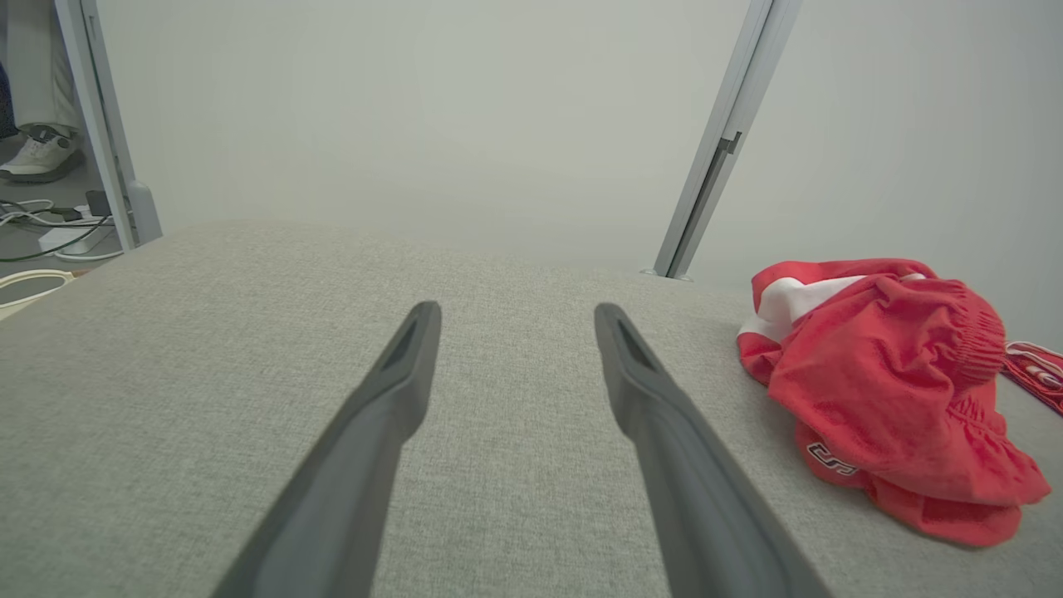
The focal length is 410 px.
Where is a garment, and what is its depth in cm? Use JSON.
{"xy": [873, 339], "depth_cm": 20.8}
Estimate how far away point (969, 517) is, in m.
0.204
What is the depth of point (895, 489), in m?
0.209
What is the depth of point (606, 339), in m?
0.094
